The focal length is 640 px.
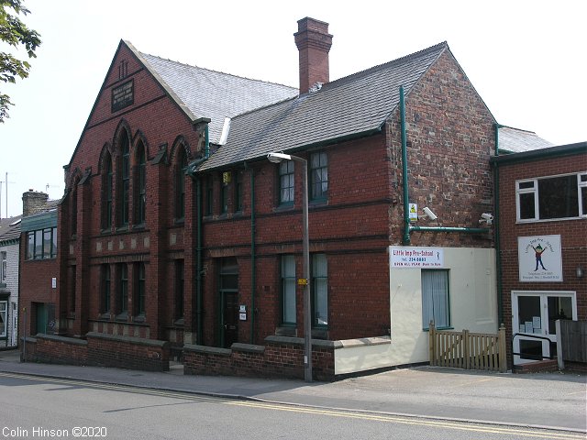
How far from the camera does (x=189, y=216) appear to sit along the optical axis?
2252 cm

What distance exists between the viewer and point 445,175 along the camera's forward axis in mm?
18094

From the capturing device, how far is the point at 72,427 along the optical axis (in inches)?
394

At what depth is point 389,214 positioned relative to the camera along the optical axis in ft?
53.6

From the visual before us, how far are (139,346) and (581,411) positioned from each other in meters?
14.3

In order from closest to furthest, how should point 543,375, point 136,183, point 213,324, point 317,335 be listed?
point 543,375
point 317,335
point 213,324
point 136,183

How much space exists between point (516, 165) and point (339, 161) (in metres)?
5.50

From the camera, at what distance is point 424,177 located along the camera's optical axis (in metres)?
17.5

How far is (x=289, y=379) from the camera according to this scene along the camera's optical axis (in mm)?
15219

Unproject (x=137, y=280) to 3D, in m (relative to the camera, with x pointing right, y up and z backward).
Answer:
(-6.26, -2.44, -25.78)

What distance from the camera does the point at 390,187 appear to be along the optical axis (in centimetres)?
1644

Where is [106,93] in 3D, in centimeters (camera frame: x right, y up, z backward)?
(-832, 566, -2869)

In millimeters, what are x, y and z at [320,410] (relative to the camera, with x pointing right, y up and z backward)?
(481, -3385, -11445)

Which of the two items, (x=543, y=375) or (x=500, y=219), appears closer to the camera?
(x=543, y=375)

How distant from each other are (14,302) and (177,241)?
17.3m

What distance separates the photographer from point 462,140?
18.8 metres

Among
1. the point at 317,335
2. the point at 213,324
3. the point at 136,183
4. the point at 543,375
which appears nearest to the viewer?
the point at 543,375

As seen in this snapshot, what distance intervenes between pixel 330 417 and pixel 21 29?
11.3 m

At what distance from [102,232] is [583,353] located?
65.3ft

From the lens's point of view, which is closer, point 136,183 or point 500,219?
point 500,219

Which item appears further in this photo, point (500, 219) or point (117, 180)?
point (117, 180)

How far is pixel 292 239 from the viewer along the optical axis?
1880cm

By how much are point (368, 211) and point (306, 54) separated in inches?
366
